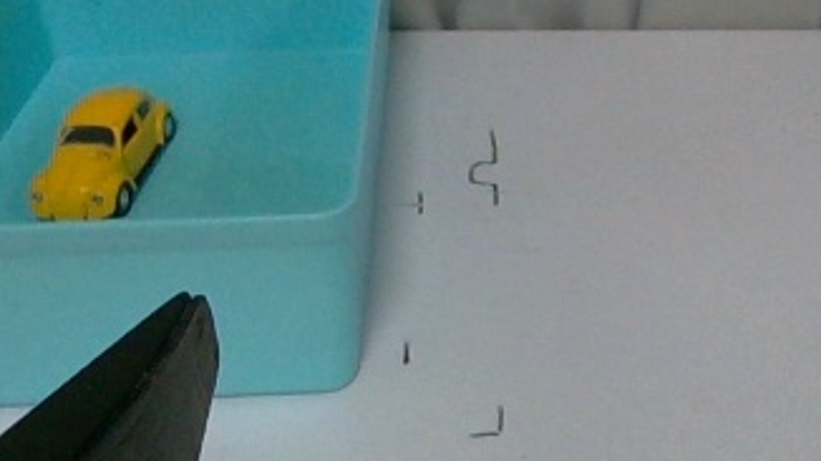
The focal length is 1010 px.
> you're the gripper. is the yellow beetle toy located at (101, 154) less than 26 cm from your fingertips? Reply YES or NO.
NO
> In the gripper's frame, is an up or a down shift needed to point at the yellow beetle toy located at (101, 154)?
down
